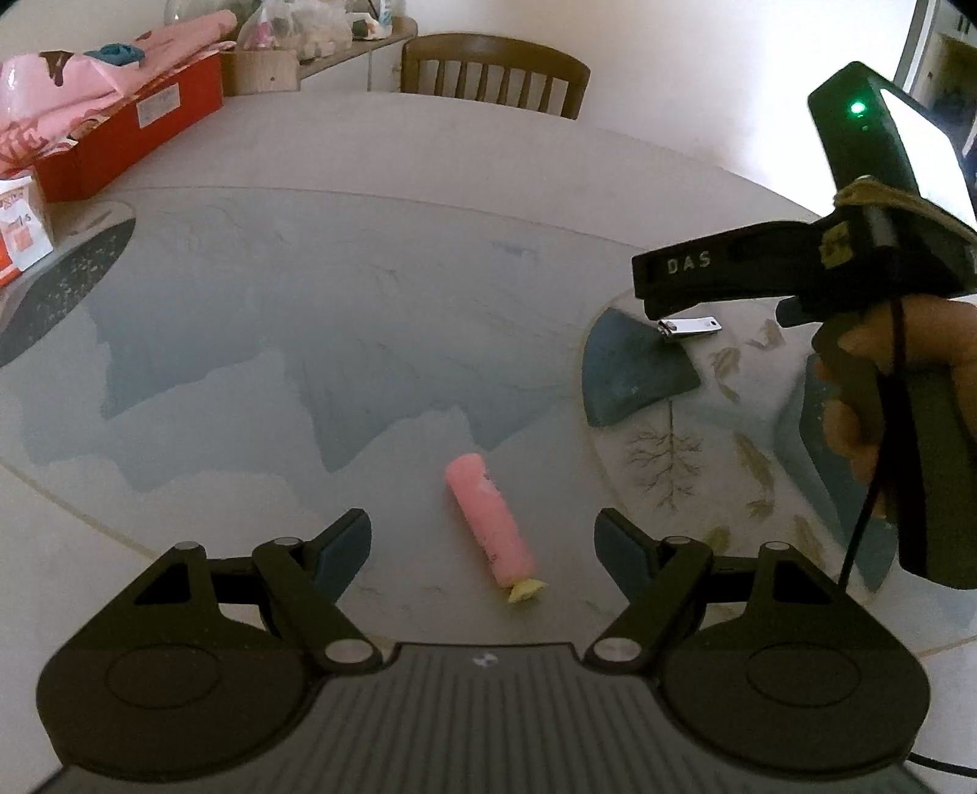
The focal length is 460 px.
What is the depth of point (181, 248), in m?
0.262
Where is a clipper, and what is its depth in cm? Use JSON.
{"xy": [690, 326], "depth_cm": 25.9}
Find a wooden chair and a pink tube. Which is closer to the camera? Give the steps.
Wooden chair: at (496, 52), depth ≈ 84.3 cm
Pink tube: at (485, 520), depth ≈ 16.8 cm
Compare the depths: 16.8 < 84.3
Answer: pink tube
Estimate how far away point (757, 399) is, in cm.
23.8
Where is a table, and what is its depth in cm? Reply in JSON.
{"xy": [366, 341], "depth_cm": 22.7}
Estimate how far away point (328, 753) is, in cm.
3.9
